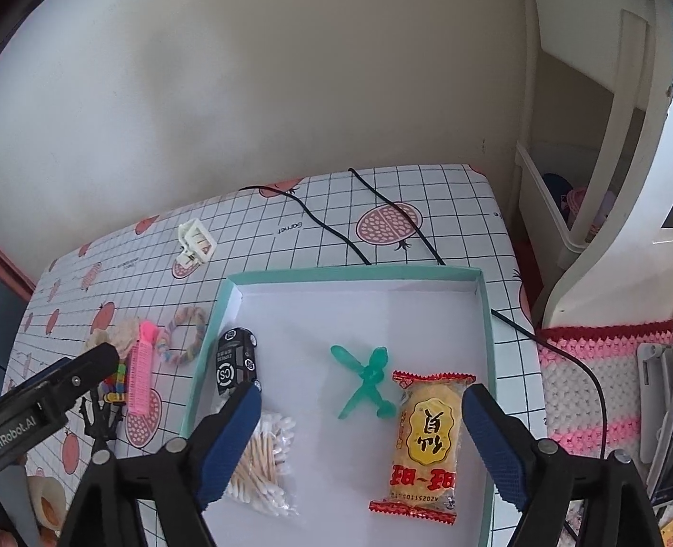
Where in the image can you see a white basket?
[663, 160]

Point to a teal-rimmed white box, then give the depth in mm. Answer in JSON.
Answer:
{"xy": [354, 274], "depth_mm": 245}

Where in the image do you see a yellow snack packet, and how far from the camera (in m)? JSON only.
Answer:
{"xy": [427, 441], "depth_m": 0.149}

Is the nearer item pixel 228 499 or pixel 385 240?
pixel 228 499

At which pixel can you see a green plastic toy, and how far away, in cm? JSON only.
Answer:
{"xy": [366, 381], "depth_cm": 20.2}

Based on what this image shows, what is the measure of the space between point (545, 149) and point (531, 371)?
1.119 ft

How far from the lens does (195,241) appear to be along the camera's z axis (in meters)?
0.323

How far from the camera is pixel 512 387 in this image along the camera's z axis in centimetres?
17.9

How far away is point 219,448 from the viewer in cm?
7.0

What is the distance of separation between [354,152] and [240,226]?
212mm

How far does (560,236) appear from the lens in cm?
23.7

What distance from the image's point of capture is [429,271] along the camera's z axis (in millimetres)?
222

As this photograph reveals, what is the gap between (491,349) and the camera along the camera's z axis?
0.172 meters

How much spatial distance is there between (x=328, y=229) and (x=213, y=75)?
0.311 meters

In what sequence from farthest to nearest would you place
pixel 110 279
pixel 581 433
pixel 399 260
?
pixel 110 279, pixel 399 260, pixel 581 433

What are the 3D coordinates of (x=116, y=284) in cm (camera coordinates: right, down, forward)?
(-37.2, 0.7, 39.2)

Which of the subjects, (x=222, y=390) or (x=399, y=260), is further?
(x=399, y=260)

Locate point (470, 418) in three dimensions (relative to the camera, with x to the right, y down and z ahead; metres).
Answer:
(0.046, 0.050, 0.085)

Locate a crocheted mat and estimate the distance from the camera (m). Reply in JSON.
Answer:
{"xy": [592, 389], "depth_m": 0.157}

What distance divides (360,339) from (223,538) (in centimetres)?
21.2

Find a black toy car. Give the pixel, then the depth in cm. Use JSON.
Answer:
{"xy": [237, 362], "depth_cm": 21.7}

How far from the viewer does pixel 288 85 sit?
1.168 ft

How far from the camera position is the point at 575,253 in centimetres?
22.1
